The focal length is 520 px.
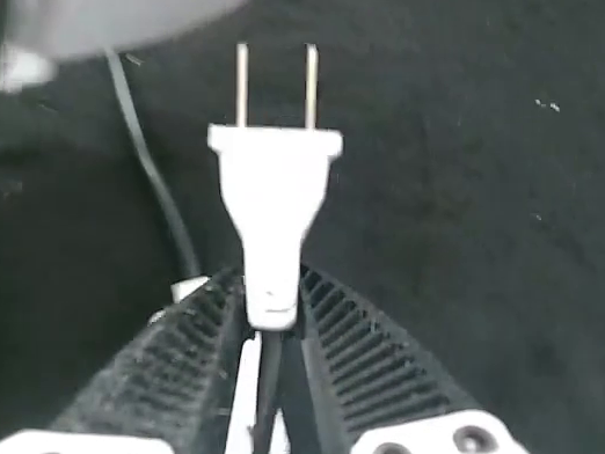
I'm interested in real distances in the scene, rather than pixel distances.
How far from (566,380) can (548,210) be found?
0.061 m

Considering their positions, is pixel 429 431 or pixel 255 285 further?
pixel 255 285

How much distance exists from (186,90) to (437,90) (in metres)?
0.093

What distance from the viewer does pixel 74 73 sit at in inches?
6.99

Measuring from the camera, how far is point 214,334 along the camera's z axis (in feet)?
0.330

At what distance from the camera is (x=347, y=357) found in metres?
0.095

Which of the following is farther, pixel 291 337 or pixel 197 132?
pixel 197 132

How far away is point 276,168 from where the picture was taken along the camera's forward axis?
0.109 metres

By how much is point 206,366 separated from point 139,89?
0.120 m

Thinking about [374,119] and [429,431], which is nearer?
[429,431]

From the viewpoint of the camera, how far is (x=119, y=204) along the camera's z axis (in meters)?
0.172

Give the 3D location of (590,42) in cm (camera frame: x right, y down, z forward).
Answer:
(11.9, -7.6, 21.3)

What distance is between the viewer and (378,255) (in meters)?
0.183

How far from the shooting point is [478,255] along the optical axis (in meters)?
0.189

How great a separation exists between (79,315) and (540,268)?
0.158 meters

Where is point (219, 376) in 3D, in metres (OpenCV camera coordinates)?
(-0.015, 0.026, 0.094)

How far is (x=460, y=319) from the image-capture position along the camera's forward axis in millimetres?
183

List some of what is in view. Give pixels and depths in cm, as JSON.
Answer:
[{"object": "white two-prong plug", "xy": [275, 182], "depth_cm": 11.0}]
